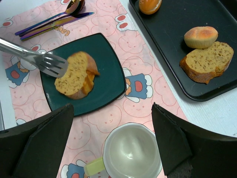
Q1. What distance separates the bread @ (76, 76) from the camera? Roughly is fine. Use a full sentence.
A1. Seen from the camera, the bread @ (76, 76) lies at a depth of 32 cm.

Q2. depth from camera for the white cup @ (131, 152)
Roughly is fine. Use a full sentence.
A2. The range from the camera to the white cup @ (131, 152) is 28 cm.

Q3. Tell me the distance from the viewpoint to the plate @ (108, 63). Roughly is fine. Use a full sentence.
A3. Measured from the camera, the plate @ (108, 63) is 34 cm away.

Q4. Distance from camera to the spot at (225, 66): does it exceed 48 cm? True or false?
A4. False

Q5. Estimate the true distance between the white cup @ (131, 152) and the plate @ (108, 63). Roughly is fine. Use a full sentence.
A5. The distance separating the white cup @ (131, 152) and the plate @ (108, 63) is roughly 20 cm.

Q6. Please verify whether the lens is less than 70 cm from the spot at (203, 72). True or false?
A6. True

